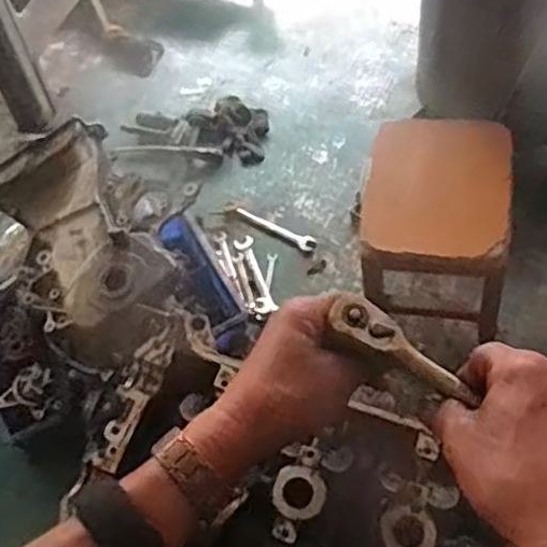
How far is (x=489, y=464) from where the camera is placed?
12.76 inches

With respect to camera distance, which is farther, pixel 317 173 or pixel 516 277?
pixel 317 173

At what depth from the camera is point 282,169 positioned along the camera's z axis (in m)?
1.447

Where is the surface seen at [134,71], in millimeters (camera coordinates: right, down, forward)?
(-348, -506, 1715)

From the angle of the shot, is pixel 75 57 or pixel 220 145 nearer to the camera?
pixel 220 145

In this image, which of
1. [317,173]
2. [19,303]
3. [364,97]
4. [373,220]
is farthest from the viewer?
[364,97]

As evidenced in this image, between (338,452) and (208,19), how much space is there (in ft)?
5.056

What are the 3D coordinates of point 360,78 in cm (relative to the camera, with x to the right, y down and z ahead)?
(20.9, -47.5, 166.3)

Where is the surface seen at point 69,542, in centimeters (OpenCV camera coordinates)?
(-9.7, 12.6, 34.1)

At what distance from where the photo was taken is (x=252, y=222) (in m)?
1.384

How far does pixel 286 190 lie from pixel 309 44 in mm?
527

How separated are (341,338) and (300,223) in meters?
1.044

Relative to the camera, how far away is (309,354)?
401 mm

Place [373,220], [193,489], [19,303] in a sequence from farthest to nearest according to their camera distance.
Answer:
[373,220] → [19,303] → [193,489]

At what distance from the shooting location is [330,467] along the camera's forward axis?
570 mm

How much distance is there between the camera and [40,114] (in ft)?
5.201

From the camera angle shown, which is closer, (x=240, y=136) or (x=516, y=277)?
(x=516, y=277)

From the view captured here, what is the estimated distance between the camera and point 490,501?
31.8 cm

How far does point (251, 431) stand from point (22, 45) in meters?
1.392

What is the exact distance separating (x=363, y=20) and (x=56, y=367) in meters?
1.210

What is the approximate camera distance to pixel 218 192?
4.737 ft

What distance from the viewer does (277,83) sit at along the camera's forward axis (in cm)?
167.1

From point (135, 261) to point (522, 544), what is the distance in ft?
2.815
